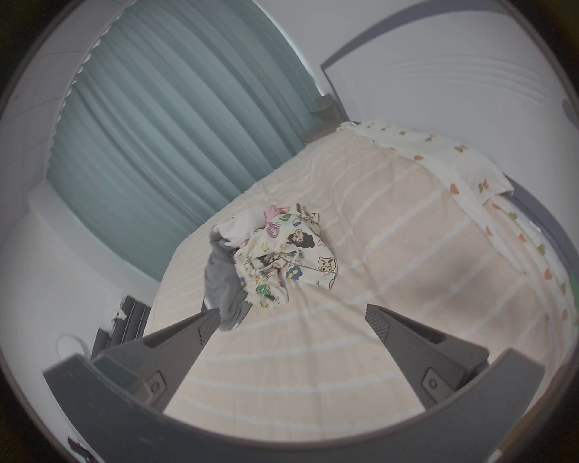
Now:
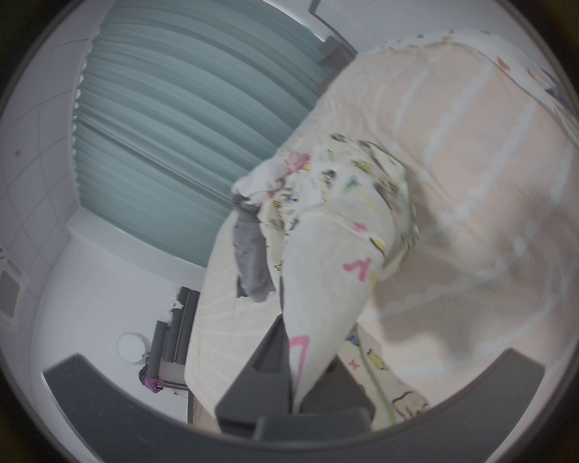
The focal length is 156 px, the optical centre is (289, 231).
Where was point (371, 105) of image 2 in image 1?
[342, 192]
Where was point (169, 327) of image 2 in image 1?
[110, 337]
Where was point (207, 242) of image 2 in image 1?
[163, 254]
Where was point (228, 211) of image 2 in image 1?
[194, 228]
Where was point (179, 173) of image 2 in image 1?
[152, 178]
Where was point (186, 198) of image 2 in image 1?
[152, 205]
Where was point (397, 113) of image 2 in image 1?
[357, 211]
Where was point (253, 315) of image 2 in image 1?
[217, 341]
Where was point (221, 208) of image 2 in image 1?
[188, 223]
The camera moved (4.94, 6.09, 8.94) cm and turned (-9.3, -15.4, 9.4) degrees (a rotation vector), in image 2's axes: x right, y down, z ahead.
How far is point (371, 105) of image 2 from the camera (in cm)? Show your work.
Match in image 1: (342, 192)
Lens distortion: too large to triangulate
Depth by eye: about 23.5 cm
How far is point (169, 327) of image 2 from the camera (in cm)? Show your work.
Match in image 1: (110, 337)
Lens distortion: too large to triangulate
Depth by eye: about 171.9 cm
